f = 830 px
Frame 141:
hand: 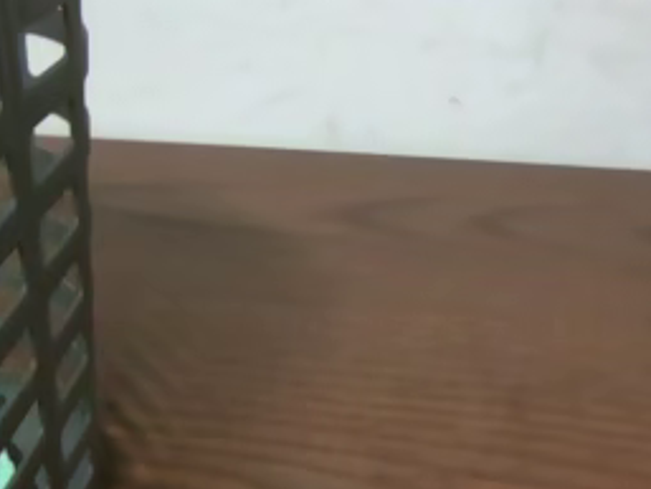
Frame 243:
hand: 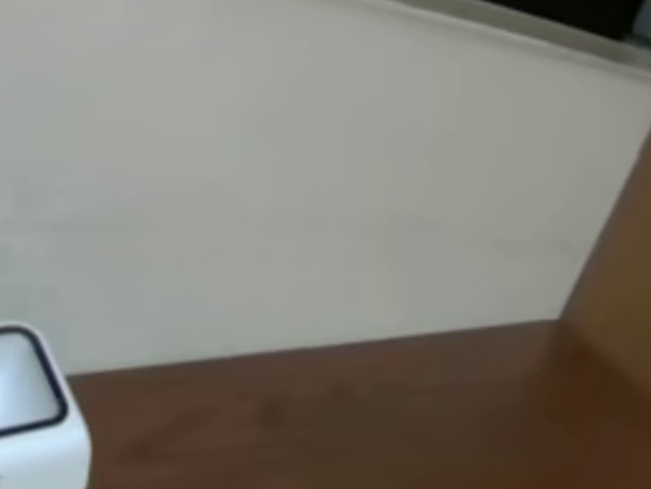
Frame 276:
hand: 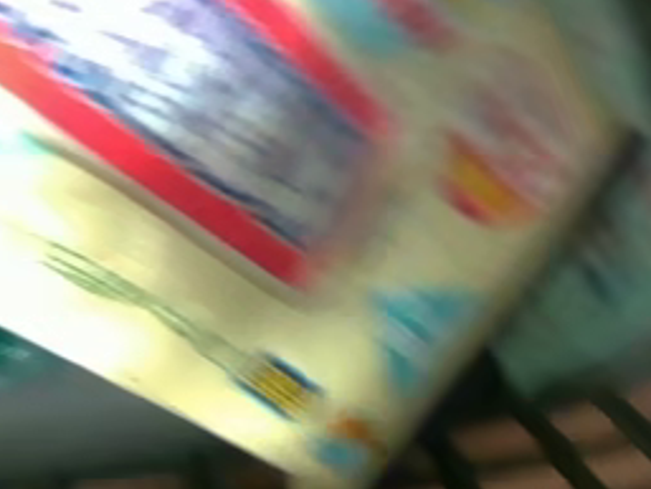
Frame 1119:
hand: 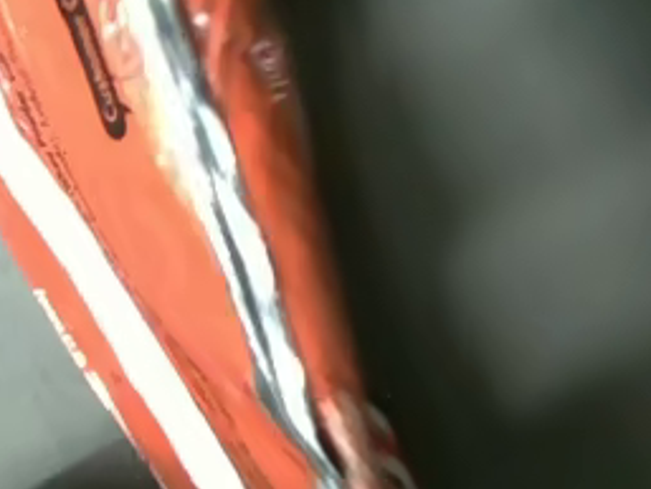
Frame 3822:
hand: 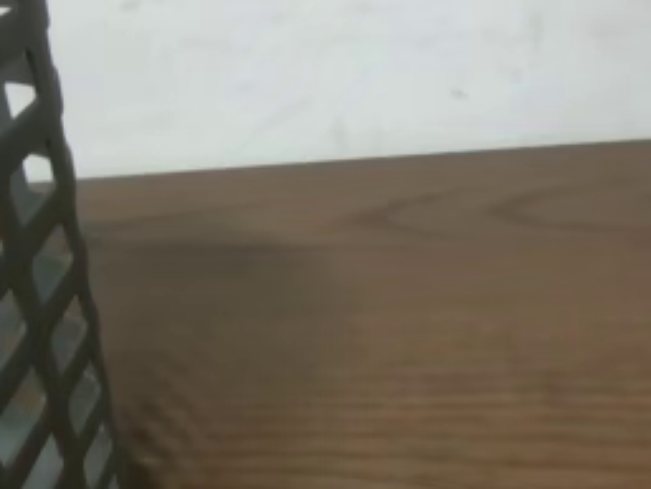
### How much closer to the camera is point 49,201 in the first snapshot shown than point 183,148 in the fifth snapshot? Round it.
0.40 meters

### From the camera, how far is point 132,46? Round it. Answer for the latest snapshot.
about 0.57 meters

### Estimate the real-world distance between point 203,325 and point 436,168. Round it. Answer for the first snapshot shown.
about 0.24 meters

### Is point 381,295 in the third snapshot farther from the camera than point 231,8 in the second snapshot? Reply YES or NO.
NO

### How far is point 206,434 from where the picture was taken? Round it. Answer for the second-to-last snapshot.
about 0.09 meters

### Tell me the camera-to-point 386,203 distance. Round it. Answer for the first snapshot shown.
about 0.54 meters

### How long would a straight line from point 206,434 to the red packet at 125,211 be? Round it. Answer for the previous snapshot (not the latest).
about 0.03 meters

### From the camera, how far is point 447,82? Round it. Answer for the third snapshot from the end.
about 0.15 meters

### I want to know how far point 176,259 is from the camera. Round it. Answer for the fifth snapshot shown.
about 0.50 meters

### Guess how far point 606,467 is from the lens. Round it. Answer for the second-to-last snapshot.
about 0.11 meters

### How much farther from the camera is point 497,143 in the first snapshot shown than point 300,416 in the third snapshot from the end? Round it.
0.43 meters

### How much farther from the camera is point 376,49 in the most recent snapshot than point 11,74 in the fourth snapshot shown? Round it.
0.48 meters

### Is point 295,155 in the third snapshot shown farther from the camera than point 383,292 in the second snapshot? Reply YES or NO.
NO

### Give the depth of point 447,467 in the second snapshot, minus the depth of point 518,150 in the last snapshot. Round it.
0.15 meters

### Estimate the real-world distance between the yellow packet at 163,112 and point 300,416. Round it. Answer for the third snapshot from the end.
about 0.07 meters

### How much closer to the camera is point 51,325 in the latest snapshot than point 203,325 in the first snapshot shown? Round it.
0.20 meters

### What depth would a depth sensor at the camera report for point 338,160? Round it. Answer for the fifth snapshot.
about 0.61 meters

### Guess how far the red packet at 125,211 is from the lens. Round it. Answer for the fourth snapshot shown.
about 0.09 meters

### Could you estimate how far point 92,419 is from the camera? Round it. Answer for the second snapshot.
about 0.66 meters

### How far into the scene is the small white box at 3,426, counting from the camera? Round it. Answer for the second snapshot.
about 0.53 meters

